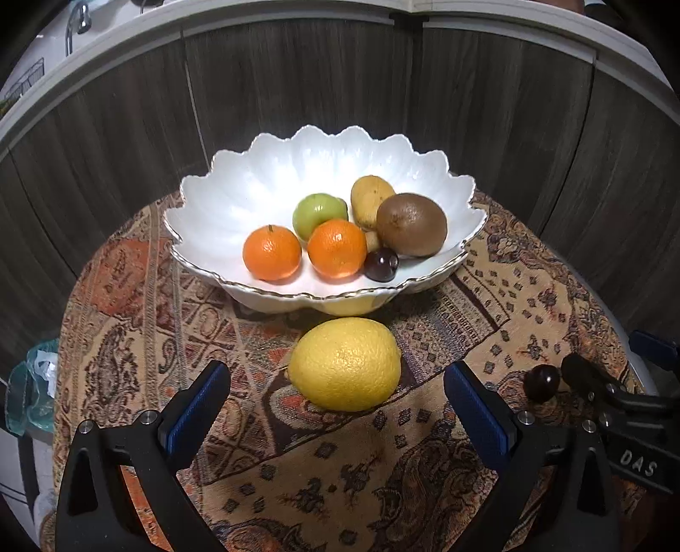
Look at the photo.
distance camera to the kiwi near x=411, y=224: 18.1 cm
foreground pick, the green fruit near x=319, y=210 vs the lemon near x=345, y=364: the lemon
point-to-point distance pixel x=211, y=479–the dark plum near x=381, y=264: 19.3 cm
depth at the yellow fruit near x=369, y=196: 23.4 cm
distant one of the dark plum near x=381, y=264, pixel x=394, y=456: the dark plum near x=381, y=264
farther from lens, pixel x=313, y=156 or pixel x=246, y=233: pixel x=313, y=156
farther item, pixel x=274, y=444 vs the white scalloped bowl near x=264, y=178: the white scalloped bowl near x=264, y=178
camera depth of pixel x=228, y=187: 25.9 cm
